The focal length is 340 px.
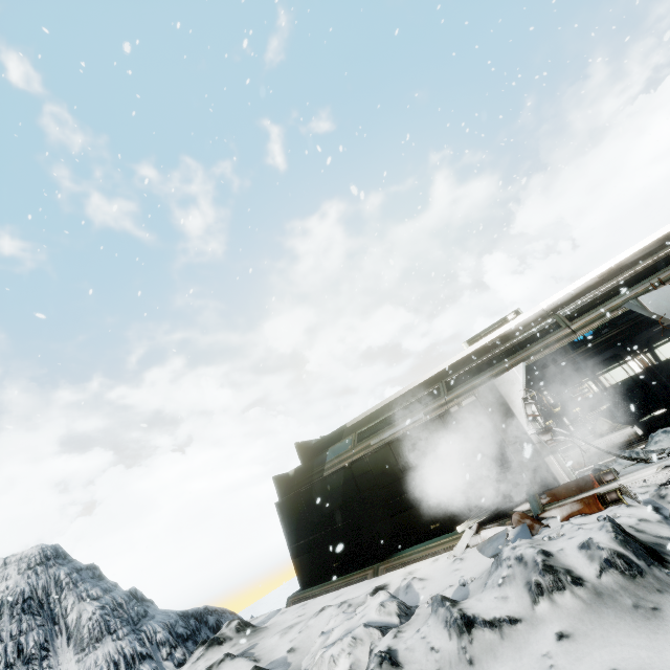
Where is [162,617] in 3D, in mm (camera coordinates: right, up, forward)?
(-5374, -8803, 10453)

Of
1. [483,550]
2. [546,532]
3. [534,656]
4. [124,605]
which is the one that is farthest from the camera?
[124,605]

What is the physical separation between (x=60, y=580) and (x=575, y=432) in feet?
59.9

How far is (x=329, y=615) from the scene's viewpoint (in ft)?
23.8

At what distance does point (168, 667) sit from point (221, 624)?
3.09 meters

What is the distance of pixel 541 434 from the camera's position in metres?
7.61

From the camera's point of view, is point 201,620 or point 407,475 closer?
point 407,475

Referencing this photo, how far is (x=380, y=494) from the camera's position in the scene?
32.2ft

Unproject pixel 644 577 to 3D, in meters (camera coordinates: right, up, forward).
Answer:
(3.53, -2.77, 3.83)

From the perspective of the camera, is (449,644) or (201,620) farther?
(201,620)

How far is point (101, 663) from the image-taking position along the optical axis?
8469 mm

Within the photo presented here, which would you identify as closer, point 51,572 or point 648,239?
point 648,239

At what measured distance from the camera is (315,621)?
7.32 m

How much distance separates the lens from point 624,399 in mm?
13391

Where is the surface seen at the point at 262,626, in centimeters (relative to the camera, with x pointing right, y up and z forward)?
(-198, -791, 909)

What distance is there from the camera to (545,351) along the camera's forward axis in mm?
8281

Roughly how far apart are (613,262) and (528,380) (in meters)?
6.02

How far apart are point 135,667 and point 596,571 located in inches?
431

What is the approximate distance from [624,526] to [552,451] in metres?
3.04

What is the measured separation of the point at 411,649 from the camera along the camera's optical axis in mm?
4453

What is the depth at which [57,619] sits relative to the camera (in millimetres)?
9367

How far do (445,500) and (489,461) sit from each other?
1558 millimetres

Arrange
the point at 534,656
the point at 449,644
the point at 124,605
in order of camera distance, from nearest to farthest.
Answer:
the point at 534,656 < the point at 449,644 < the point at 124,605
